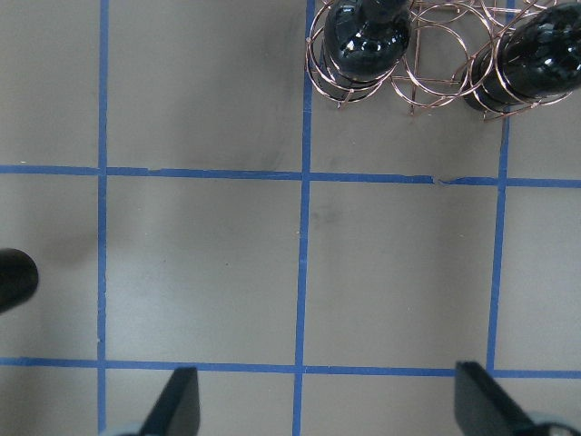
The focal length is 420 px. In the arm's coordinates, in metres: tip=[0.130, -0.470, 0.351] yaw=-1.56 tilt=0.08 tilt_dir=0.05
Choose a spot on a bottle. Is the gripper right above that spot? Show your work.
Bottle: at (539, 54)
Going straight down, the gripper lands at: (304, 261)
Error right in the image ≈ 0.191 m
Error up in the image ≈ 0.186 m
Image right, in the arm's axes = (cos(yaw), sin(yaw)) = (cos(-1.56), sin(-1.56)) = (0.011, -1.000)
Image up, in the arm's axes = (-sin(yaw), cos(yaw)) = (1.000, 0.011)
Move = error right * image right + error up * image up = 0.191 * (0.011, -1.000) + 0.186 * (1.000, 0.011) = (0.188, -0.189) m
Goal = tip + move = (0.130, -0.470) + (0.188, -0.189) = (0.318, -0.659) m
Distance to move = sqrt(0.188^2 + (-0.189)^2) = 0.267 m
Lined up (within 0.02 m)? 0.267 >= 0.02, so no
